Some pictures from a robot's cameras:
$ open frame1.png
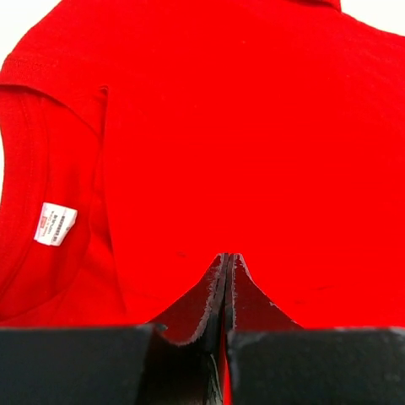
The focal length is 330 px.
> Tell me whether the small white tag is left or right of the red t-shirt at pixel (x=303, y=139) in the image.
Left.
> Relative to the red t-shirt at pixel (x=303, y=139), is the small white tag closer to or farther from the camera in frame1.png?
Closer.
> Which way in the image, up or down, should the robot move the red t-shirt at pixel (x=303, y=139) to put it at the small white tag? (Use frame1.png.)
Down.
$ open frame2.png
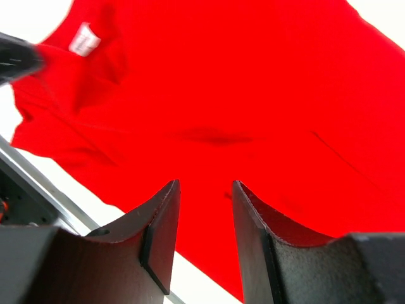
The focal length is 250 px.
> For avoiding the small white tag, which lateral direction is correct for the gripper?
Right.
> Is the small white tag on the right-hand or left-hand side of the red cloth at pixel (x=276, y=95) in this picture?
Left.
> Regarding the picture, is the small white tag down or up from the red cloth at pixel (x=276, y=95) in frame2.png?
Up.
